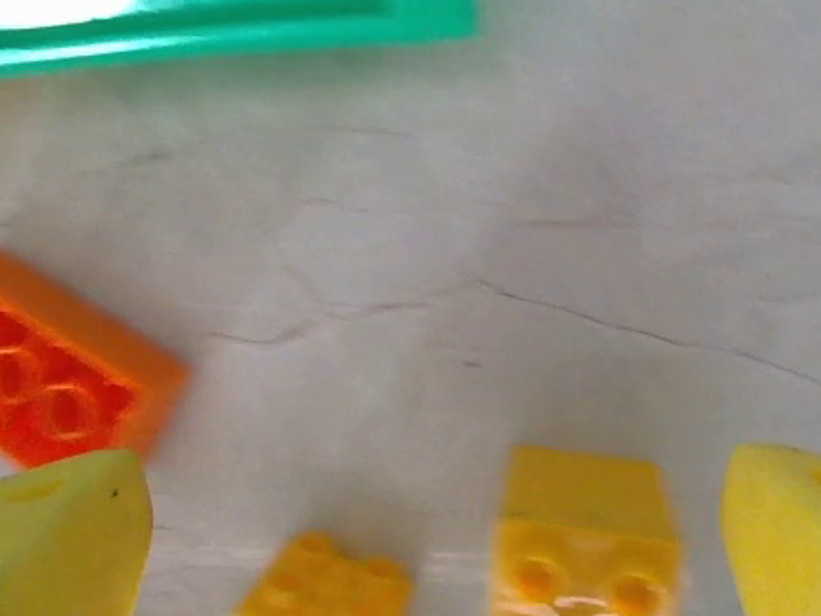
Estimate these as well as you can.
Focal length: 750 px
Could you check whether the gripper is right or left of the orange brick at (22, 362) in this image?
right
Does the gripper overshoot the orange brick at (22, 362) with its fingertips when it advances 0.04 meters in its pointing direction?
no
